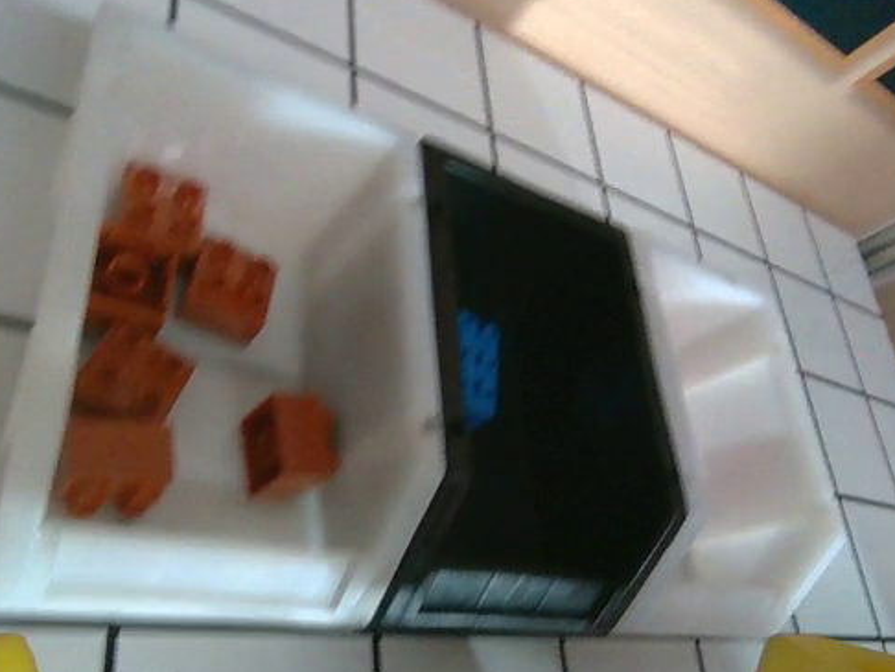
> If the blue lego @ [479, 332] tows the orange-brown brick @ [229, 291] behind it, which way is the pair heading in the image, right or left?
right
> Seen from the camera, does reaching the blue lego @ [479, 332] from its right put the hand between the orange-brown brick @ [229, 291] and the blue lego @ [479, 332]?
no
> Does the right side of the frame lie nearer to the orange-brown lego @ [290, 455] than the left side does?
no
